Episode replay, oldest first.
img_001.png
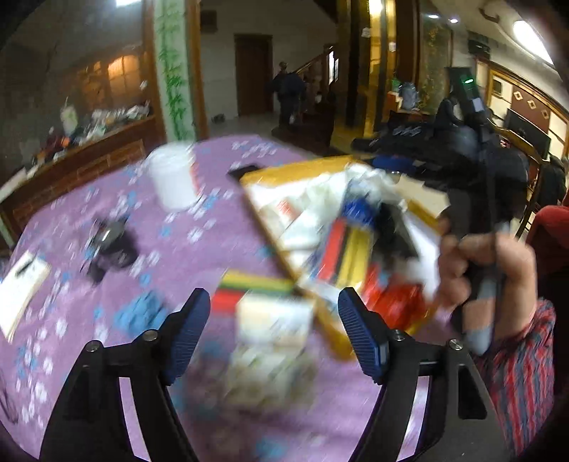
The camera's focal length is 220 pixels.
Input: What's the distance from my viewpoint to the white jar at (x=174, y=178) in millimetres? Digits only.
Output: 333
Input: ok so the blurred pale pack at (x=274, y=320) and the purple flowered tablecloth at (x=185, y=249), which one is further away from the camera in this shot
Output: purple flowered tablecloth
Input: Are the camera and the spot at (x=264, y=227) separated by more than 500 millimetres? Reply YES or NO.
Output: NO
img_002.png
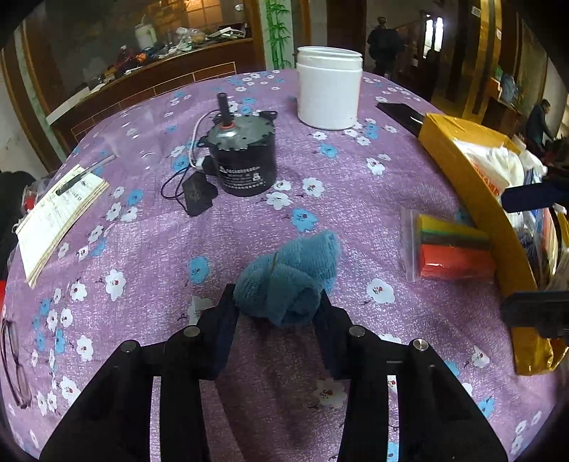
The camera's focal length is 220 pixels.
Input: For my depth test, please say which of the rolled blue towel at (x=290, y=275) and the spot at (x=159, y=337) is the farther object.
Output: spot at (x=159, y=337)
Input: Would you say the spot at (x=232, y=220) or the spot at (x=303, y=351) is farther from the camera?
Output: spot at (x=232, y=220)
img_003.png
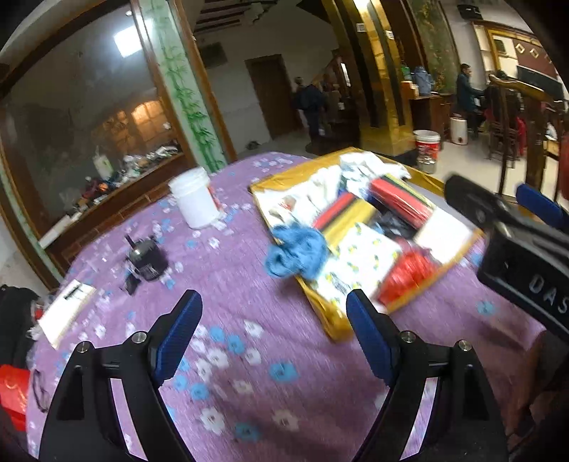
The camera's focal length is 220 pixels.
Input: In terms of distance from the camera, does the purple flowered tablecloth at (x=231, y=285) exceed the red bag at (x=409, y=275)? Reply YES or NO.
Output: YES
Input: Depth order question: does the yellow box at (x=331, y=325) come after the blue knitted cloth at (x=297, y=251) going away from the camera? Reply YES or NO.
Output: NO
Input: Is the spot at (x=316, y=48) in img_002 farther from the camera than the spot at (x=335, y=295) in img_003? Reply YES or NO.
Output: YES
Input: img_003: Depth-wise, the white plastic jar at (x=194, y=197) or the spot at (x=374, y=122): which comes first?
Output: white plastic jar at (x=194, y=197)
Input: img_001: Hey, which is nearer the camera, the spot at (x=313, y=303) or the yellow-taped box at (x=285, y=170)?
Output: spot at (x=313, y=303)
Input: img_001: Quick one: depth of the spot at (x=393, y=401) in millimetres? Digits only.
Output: 42
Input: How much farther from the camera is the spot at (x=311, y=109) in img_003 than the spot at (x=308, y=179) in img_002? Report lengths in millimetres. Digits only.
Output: 2631
